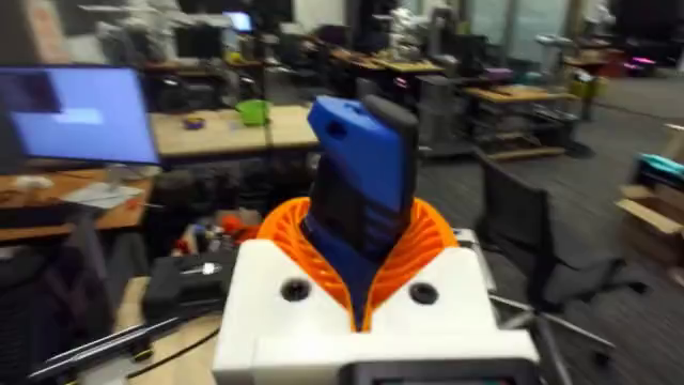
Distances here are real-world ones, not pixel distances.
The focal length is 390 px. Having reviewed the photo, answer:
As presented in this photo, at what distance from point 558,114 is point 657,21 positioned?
1905mm

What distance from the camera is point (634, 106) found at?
5.372 m

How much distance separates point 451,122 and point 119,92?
147.78 inches

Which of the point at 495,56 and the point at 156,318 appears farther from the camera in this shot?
the point at 495,56

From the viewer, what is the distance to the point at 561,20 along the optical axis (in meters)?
5.517

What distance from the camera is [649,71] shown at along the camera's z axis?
529.7cm

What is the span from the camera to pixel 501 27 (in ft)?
19.754

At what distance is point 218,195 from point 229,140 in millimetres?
560

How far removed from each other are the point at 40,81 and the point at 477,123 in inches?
164.01

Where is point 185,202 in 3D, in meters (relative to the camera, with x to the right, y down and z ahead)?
(-1.099, 0.110, 2.667)

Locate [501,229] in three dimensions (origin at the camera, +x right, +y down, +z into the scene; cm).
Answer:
(69.4, 19.2, 175.2)

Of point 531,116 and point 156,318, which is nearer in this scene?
point 156,318

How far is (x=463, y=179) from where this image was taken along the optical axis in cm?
401.0

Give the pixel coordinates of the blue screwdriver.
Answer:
(363, 187)

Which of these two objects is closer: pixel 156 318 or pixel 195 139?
pixel 156 318

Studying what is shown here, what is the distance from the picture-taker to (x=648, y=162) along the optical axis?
2967 mm

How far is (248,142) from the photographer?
256.2 cm

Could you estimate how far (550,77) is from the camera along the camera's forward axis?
5.123 metres
